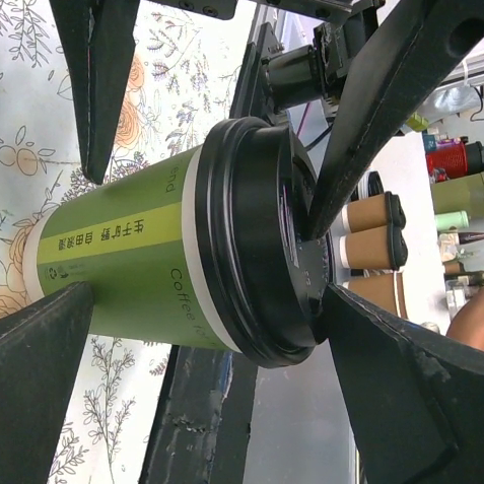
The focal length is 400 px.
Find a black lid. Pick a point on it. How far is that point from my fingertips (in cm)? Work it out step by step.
Where the fingertips would meet: at (206, 292), depth: about 14.9 cm
Black lid: at (266, 275), depth: about 11.5 cm
Ahead = object depth - fingertip depth = 11.5 - 14.9 = -3.4 cm
Right of the fingertips: about 1.8 cm
Down from the fingertips: about -0.9 cm
Total distance = sqrt(ahead^2 + right^2 + down^2) = sqrt((-3.4)^2 + 1.8^2 + (-0.9)^2) = 4.0 cm
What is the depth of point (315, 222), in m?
0.147
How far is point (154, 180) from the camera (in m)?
0.139
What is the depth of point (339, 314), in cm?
12.9
